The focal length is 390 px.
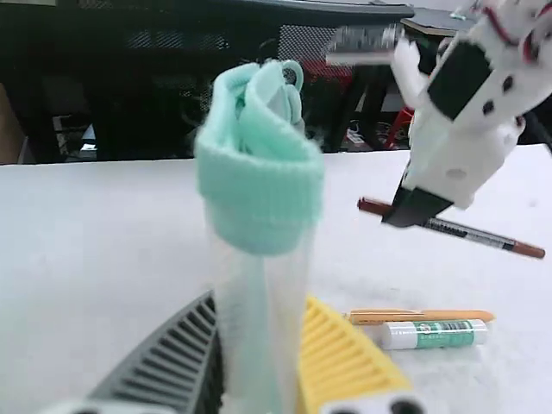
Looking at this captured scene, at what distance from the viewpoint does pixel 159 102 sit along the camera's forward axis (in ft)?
1.964

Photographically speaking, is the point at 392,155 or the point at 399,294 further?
the point at 392,155

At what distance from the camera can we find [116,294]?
31.3 centimetres

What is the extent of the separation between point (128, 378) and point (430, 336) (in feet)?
0.855

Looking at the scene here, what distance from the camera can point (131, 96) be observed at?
1.937 feet

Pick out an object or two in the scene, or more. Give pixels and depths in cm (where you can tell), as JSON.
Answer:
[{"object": "glue stick", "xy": [432, 332], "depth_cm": 29.3}, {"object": "brown pen", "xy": [483, 238]}]

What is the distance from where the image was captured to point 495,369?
28.3cm

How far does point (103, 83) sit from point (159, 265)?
1.173 ft

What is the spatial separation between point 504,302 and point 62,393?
0.344 meters

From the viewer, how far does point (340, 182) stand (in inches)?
18.08

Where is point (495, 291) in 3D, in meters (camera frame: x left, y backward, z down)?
(-0.192, -0.343, 0.076)

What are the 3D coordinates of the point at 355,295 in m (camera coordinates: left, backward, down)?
(-0.066, -0.326, 0.076)

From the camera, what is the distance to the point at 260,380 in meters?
0.089

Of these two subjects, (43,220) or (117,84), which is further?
(117,84)

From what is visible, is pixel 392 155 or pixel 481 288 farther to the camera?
pixel 392 155

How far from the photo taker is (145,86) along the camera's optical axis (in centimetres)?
58.3

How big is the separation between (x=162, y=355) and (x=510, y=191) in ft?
1.625

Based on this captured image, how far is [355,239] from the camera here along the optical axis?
38.2 centimetres
